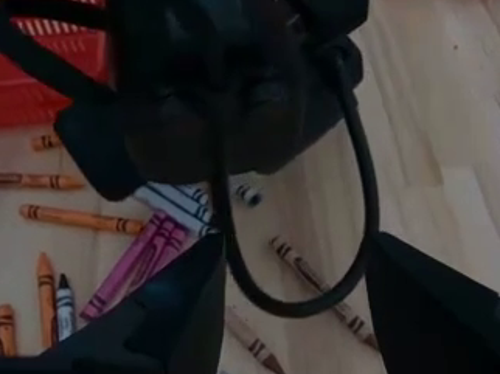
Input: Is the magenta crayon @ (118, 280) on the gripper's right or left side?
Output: left
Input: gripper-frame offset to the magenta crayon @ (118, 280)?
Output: left 3.5 inches, down 4.5 inches, forward 6.4 inches
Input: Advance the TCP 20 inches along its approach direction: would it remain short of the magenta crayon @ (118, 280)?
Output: no
